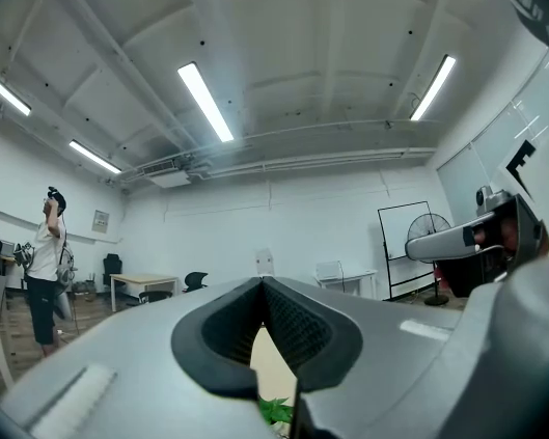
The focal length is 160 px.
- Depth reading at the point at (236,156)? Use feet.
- 10.5 feet.
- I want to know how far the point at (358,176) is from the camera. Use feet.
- 10.1 feet.
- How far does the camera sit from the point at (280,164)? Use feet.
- 9.1 feet.
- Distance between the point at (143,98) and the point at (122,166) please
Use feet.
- 6.8 feet.
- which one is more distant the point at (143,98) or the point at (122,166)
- The point at (122,166).
